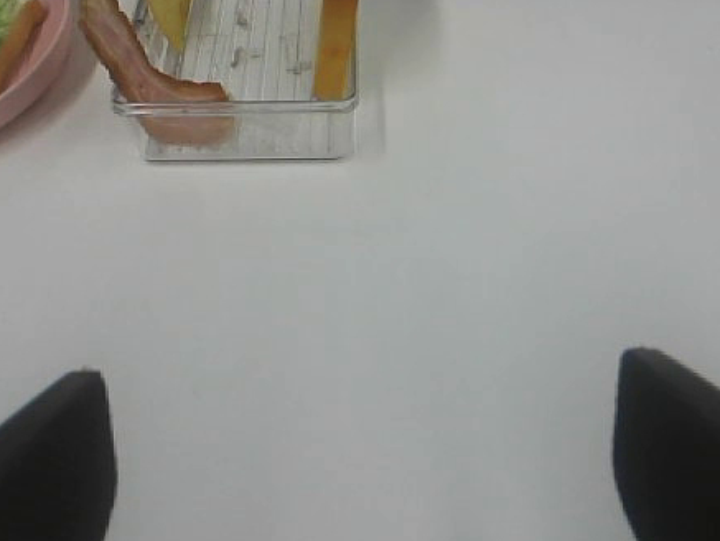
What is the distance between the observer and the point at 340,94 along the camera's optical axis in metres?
0.480

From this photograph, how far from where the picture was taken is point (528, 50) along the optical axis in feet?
1.722

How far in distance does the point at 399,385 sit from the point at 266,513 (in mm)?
82

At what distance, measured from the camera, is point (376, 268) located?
0.426 m

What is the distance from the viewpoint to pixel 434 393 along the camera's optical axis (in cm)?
38.5

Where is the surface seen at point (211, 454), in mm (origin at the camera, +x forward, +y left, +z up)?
(370, 65, -80)

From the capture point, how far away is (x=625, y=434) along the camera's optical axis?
118mm

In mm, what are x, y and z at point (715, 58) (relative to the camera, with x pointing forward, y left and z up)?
(518, -225, 134)

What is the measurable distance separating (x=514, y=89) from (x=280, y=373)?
0.774ft

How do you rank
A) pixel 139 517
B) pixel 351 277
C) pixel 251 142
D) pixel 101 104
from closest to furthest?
pixel 139 517
pixel 351 277
pixel 251 142
pixel 101 104

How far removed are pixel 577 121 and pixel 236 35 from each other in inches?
8.97

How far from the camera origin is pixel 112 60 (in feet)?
1.398

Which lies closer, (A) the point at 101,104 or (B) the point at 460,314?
(B) the point at 460,314

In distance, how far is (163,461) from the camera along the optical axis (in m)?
0.369

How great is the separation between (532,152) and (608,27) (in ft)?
0.424

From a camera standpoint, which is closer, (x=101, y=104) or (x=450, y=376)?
(x=450, y=376)

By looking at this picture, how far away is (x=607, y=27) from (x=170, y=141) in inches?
11.59

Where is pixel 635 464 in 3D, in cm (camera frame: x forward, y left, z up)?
(11.5, -3.7, -2.6)

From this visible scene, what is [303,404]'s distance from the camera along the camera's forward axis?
15.06 inches

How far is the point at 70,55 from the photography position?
527mm

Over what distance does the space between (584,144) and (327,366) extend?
0.673ft

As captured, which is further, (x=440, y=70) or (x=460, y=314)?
(x=440, y=70)

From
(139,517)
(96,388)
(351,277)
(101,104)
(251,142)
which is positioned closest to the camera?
(96,388)
